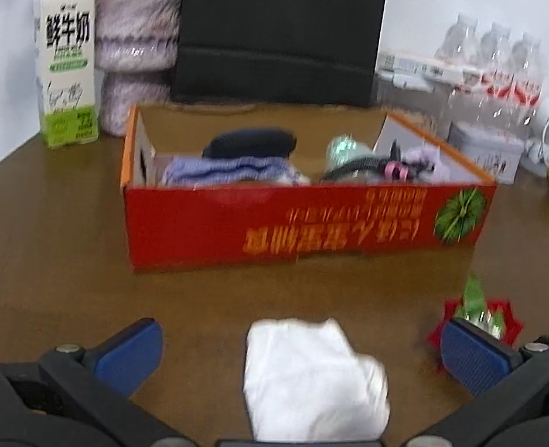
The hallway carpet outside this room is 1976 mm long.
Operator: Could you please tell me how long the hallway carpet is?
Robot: The hallway carpet is 1976 mm long.
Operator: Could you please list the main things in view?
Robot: Box of items, carton, bottles, white crumpled item, red-and-green object, gripper.
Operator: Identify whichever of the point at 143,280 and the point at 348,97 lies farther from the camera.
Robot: point at 348,97
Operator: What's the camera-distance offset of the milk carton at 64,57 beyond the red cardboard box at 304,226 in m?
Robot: 0.14
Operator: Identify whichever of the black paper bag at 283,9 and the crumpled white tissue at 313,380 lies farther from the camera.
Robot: black paper bag
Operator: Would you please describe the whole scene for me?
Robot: A brown tabletop holds an open red box filled with assorted small items, with a crumpled white item and a small red and green object in front of it. Behind the box are a tall carton, a dark panel and some clear plastic bottles. Two gripper fingers with blue pads reach in from the bottom corners.
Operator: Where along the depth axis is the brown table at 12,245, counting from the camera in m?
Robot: 0.33
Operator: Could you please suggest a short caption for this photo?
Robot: A gripper faces a crumpled white item in front of an open red box on a brown table.
